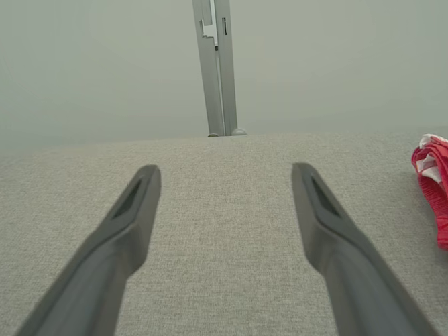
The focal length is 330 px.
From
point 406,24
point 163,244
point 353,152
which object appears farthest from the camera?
point 406,24

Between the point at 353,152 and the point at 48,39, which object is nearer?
the point at 353,152

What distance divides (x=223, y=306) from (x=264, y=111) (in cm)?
52.2

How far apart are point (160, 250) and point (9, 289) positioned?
12.4 centimetres

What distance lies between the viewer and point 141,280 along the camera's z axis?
27.2 centimetres

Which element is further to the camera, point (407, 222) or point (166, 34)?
point (166, 34)

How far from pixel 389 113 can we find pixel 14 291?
0.690m

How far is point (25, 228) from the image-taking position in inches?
12.85

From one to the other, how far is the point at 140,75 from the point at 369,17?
45.6 cm

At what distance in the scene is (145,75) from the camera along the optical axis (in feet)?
2.244

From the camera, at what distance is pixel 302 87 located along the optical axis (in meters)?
0.669

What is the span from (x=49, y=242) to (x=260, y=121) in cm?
50.9

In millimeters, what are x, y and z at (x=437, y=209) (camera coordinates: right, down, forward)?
(176, 34, 279)

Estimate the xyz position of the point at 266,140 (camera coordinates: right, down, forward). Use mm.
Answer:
(58, -38, 456)

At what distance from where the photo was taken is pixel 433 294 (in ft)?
0.785

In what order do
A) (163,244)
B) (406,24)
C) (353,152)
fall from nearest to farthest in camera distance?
1. (163,244)
2. (353,152)
3. (406,24)

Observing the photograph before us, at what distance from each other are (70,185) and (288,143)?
0.279 metres

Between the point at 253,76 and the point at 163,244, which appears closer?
the point at 163,244

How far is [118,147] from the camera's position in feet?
1.557

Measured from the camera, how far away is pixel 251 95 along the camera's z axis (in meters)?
0.689

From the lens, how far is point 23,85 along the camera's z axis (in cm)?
72.1

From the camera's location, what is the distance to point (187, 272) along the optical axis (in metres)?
0.269

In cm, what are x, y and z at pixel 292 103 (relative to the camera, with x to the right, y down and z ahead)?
(14.3, -13.3, 69.1)
